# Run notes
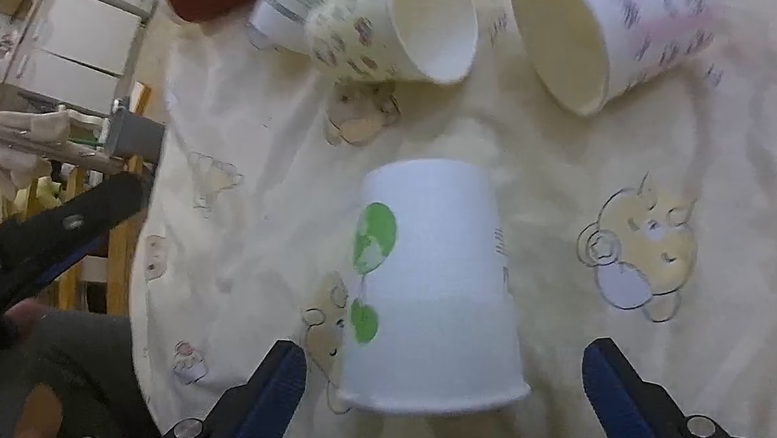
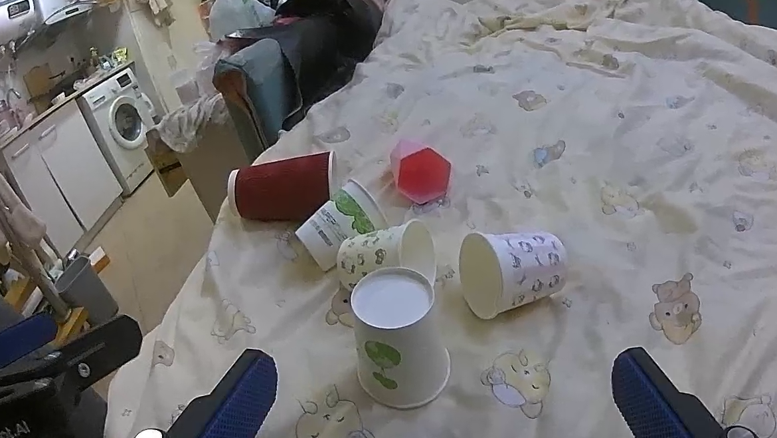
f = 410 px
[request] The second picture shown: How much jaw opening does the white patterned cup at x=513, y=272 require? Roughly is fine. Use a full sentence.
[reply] From the image, the width of the white patterned cup at x=513, y=272 is estimated at 6 centimetres.
